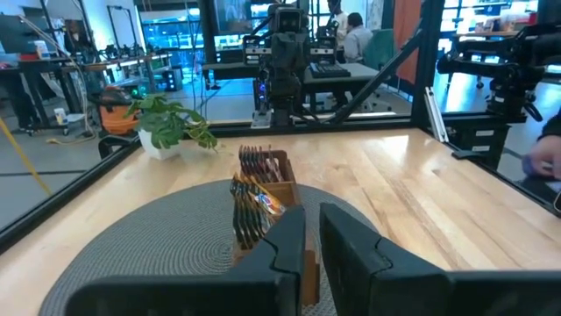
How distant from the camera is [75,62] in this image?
3.562m

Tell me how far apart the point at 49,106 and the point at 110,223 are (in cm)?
451.2

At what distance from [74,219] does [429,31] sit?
803 mm

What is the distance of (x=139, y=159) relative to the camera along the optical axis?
63.3cm

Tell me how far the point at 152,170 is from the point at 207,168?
113 millimetres

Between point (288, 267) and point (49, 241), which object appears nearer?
point (288, 267)

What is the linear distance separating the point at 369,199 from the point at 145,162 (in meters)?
0.468

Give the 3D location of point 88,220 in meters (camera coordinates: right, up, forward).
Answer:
(-0.287, -0.087, 0.416)

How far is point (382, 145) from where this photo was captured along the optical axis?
645 millimetres

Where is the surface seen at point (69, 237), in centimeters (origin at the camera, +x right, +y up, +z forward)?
(-28.8, -10.2, 38.0)

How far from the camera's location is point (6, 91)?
3490 millimetres

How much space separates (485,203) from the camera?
41.0cm

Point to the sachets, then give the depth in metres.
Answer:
(253, 189), 0.331 metres

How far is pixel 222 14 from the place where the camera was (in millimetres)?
1126

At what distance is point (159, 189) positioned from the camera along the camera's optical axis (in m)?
0.496

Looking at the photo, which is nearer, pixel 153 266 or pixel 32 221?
pixel 153 266

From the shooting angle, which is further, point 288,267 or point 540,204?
point 540,204

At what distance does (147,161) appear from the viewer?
0.614 m
